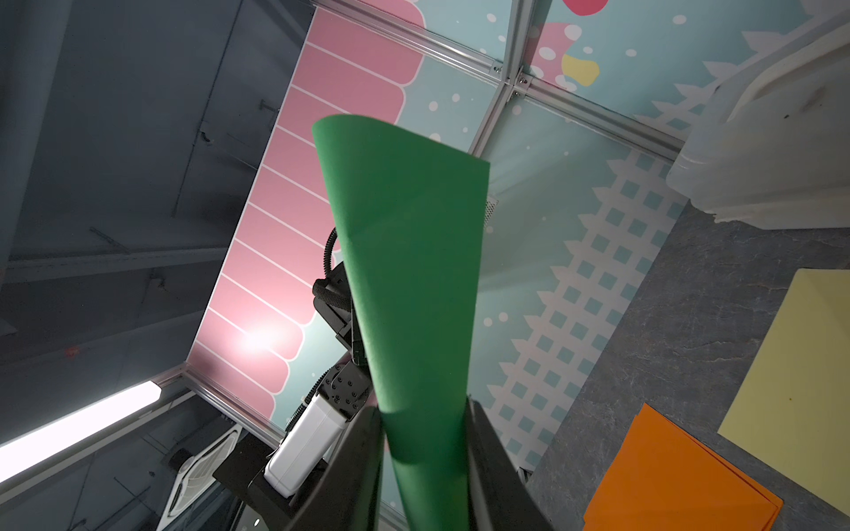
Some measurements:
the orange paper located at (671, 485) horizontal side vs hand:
right
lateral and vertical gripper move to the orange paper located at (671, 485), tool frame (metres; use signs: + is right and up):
[0.30, -0.30]
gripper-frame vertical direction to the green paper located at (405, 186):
up
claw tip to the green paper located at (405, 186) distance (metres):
0.07
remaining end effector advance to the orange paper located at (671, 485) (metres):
0.14
